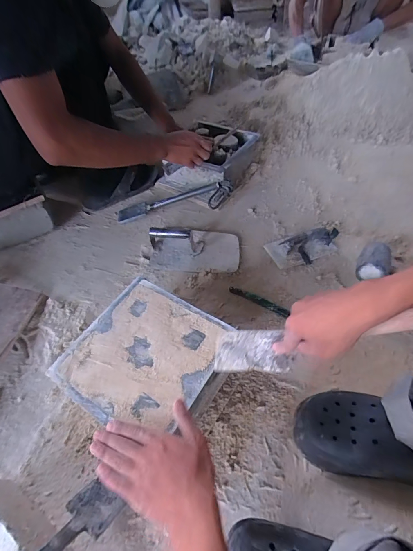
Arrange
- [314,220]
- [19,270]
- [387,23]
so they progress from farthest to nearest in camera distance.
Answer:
[387,23] > [314,220] > [19,270]

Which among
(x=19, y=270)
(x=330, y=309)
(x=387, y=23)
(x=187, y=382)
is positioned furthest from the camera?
(x=387, y=23)

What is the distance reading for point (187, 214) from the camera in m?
0.87

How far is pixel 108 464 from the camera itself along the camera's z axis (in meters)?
0.38

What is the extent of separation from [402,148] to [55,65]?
110.2cm

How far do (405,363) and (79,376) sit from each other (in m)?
0.59

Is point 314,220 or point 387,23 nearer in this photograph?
point 314,220

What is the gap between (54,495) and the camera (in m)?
0.48

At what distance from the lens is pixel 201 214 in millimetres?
872

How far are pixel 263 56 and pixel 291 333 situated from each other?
5.292 feet

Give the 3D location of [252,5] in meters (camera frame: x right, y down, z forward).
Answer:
(0.293, -1.701, 1.880)

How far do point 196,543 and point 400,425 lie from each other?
27.9cm

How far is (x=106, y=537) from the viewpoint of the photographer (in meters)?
0.45

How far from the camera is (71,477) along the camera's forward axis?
0.50m

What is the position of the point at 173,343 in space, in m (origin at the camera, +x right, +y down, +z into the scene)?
(-0.055, 0.112, 0.490)

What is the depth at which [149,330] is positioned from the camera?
50.7cm

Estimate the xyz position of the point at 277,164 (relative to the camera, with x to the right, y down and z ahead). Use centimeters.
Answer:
(24.2, -37.9, 101.7)

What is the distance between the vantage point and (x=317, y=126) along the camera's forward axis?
1.15 meters

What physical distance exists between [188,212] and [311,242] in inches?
14.03

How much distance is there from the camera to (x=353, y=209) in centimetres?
89.5

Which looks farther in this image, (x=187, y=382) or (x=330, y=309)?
(x=187, y=382)

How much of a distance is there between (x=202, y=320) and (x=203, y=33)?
1669 mm
